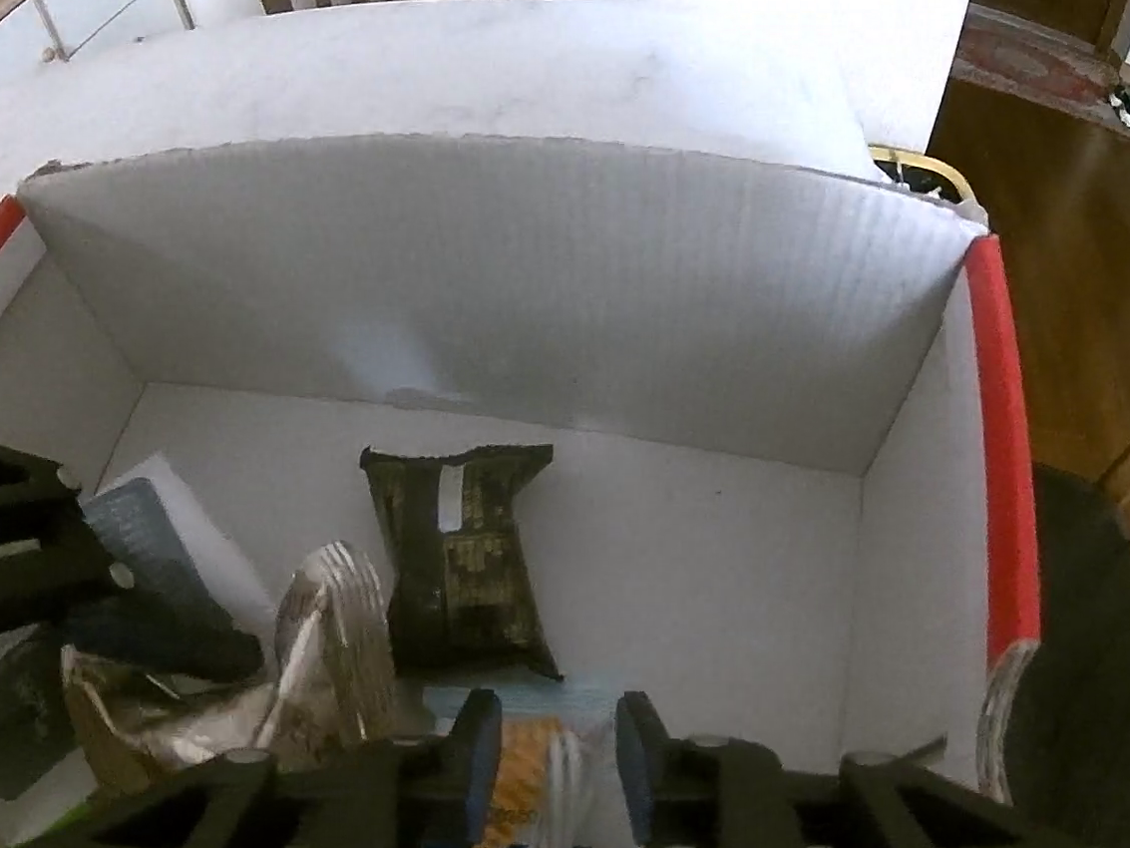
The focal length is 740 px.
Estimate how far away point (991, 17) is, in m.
1.671
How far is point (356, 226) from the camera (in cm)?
16.7
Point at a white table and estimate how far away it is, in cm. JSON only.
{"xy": [477, 73], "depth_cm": 33.7}
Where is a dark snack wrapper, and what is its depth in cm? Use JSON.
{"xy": [462, 573], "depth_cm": 18.2}
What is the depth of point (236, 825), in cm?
6.9
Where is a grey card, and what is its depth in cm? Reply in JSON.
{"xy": [148, 542], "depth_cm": 16.8}
